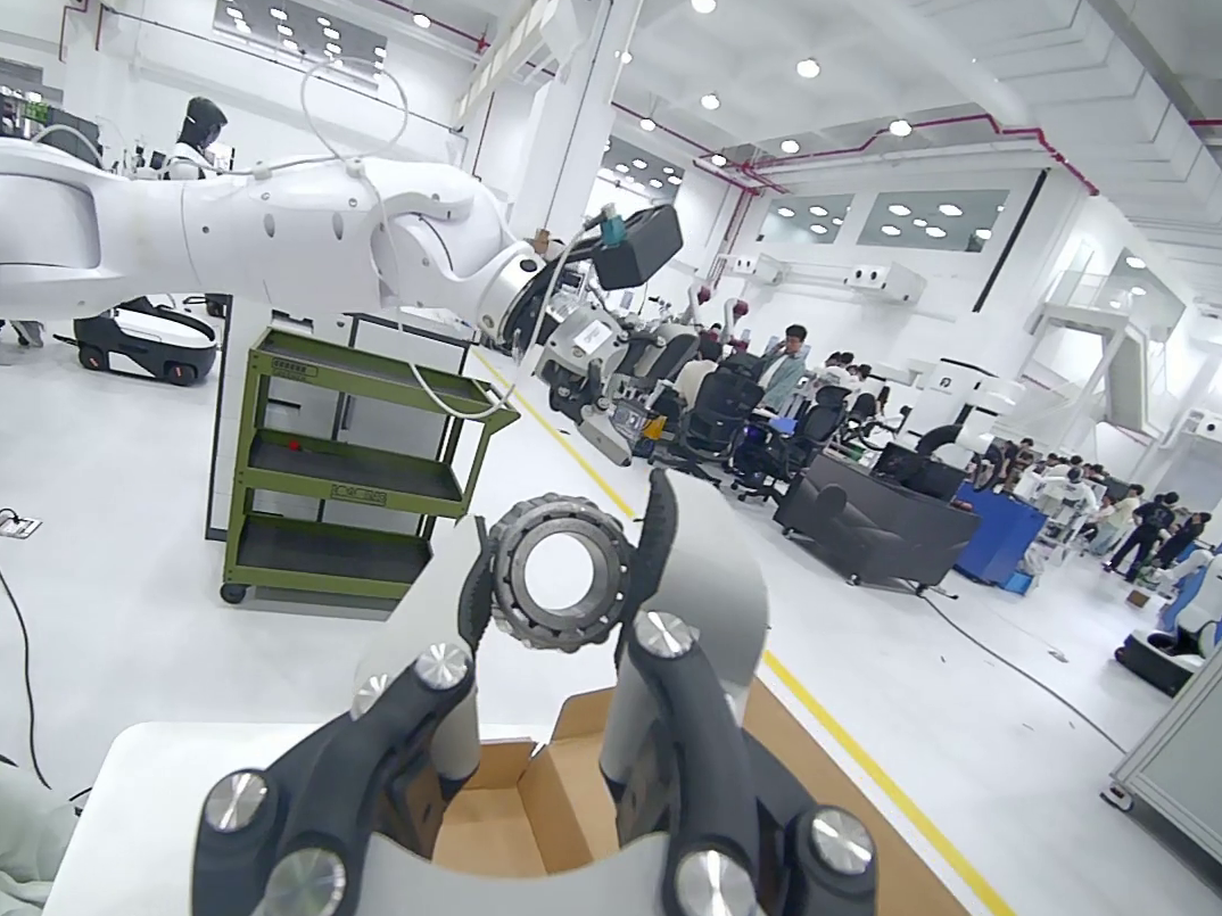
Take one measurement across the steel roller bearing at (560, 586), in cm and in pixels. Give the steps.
Actual span ≈ 3.4 cm
Edges: (560, 496), (560, 650)
Span in pixels = 650 − 496 = 154 px
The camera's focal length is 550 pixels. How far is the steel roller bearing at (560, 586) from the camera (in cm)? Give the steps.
Depth = focal length × actual span ÷ span in pixels = 550 × 3.4 ÷ 154 = 12.1 cm
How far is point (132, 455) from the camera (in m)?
2.175
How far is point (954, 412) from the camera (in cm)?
267.9
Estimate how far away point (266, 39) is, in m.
5.365
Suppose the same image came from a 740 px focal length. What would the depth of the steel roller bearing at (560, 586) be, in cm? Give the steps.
Depth = focal length × actual span ÷ span in pixels = 740 × 3.4 ÷ 154 = 16.3 cm
